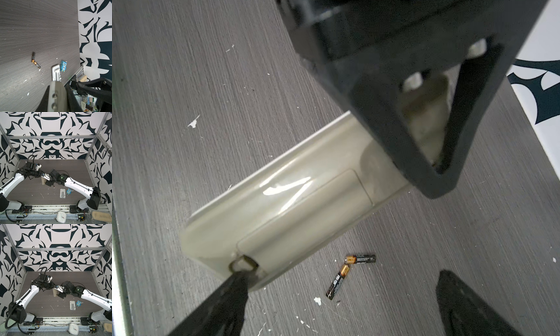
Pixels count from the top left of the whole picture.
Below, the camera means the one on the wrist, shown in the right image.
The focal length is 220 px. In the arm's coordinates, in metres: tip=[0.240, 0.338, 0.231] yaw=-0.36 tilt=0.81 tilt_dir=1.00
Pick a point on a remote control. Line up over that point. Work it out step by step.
Remote control: pixel (289, 210)
Spot straight below the gripper: (306, 250)
Error right in the image: about -0.023 m
Error up in the image: about 0.028 m
Image right, in the arm's axes = (cos(yaw), sin(yaw)) = (cos(-0.36), sin(-0.36)) = (0.936, -0.352)
Image up, in the arm's axes = (-sin(yaw), cos(yaw)) = (0.352, 0.936)
Move = error right * image right + error up * image up = -0.023 * (0.936, -0.352) + 0.028 * (0.352, 0.936) = (-0.012, 0.034) m
Target = tip + move = (0.240, 0.338) + (-0.012, 0.034) = (0.228, 0.372) m
Distance to move = sqrt((-0.012)^2 + 0.034^2) = 0.036 m
Lined up before the move (within 0.02 m)? 0.036 >= 0.02, so no
